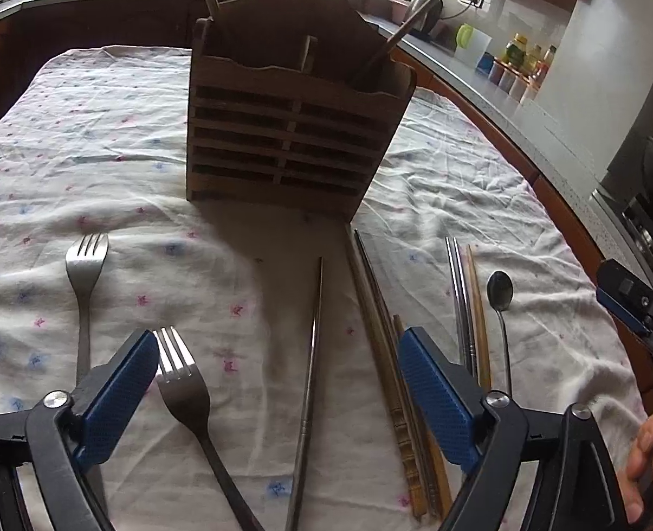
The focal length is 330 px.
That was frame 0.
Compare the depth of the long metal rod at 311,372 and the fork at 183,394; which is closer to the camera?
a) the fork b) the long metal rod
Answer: a
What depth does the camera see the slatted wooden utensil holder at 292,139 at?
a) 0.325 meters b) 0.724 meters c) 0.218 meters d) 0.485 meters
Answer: c
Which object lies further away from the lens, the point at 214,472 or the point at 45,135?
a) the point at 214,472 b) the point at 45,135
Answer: b
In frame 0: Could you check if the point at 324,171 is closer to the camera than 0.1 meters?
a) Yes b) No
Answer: b
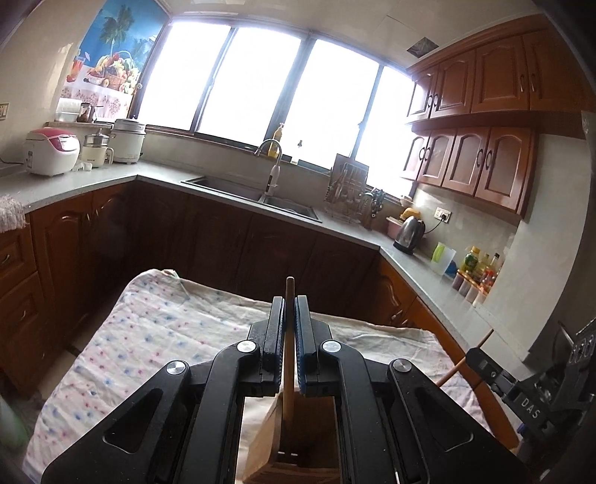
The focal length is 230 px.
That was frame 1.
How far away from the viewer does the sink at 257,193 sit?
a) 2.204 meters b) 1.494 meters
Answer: b
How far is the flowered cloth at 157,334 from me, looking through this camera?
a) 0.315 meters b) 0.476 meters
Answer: a
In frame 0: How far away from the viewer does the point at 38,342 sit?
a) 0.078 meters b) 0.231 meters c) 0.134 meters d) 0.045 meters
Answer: c
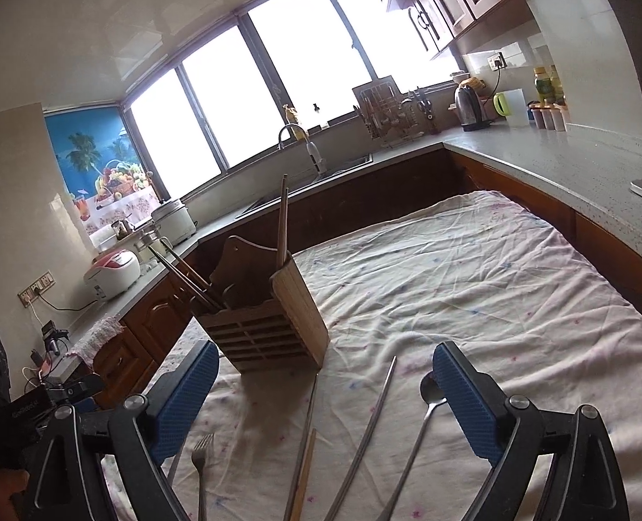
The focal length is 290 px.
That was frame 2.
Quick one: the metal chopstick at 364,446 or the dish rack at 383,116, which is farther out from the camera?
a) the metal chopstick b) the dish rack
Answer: b
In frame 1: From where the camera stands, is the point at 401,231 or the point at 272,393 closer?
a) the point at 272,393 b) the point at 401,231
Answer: a
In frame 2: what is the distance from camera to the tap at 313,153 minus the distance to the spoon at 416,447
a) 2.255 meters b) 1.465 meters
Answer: b
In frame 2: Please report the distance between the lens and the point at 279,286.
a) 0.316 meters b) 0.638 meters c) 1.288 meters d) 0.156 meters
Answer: a
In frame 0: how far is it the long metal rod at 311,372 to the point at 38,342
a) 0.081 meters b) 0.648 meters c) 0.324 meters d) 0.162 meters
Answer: d
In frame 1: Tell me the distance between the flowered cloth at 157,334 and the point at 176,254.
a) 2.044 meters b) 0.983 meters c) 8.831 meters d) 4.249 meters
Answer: b
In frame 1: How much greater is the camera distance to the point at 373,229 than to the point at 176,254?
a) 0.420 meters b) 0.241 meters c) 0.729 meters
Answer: a
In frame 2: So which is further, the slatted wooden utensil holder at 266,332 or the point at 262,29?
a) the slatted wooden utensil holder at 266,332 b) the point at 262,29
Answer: b
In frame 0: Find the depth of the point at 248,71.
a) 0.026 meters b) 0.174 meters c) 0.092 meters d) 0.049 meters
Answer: b
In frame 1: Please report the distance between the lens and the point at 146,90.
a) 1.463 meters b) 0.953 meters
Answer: a
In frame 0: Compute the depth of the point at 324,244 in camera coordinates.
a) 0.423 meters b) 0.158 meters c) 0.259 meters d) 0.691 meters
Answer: c
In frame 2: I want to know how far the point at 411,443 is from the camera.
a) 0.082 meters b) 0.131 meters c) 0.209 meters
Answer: c
